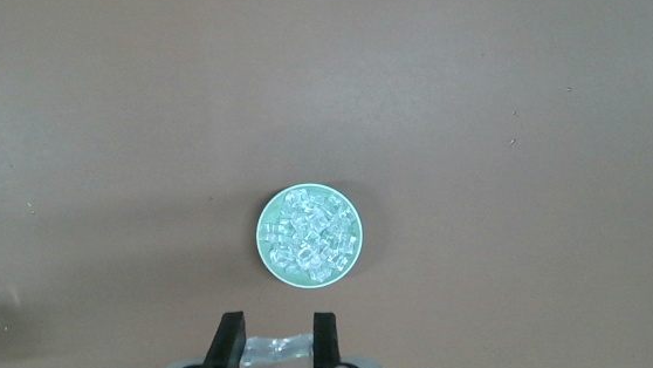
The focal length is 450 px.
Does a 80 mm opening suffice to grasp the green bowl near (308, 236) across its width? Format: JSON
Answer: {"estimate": false}
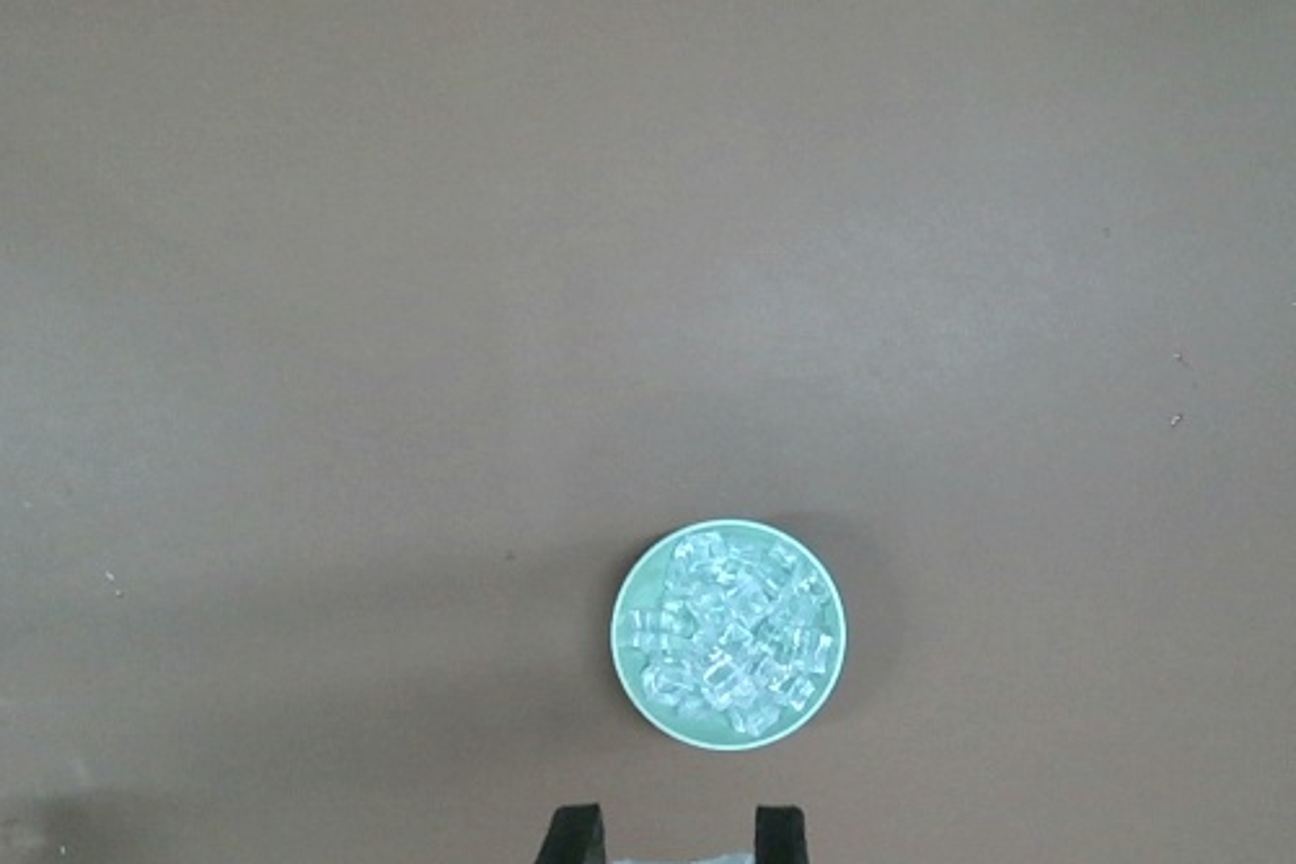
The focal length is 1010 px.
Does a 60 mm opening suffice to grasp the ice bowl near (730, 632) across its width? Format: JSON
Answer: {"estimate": false}
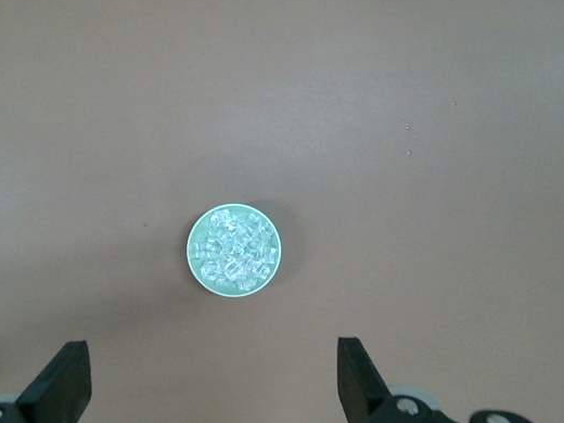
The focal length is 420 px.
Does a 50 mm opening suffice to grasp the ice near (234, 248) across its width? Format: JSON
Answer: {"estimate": false}
